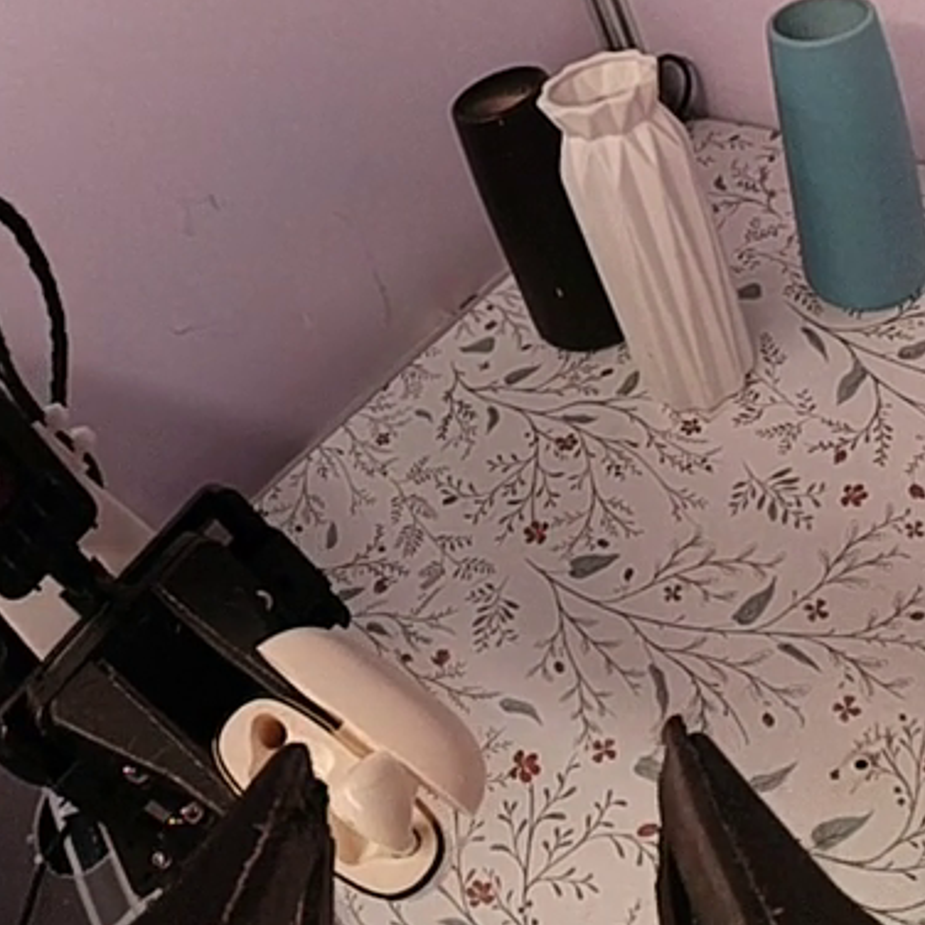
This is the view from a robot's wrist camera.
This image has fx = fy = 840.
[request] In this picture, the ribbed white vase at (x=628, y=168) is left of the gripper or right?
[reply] right
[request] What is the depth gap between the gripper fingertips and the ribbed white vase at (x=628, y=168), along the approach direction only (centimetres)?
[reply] 38.2
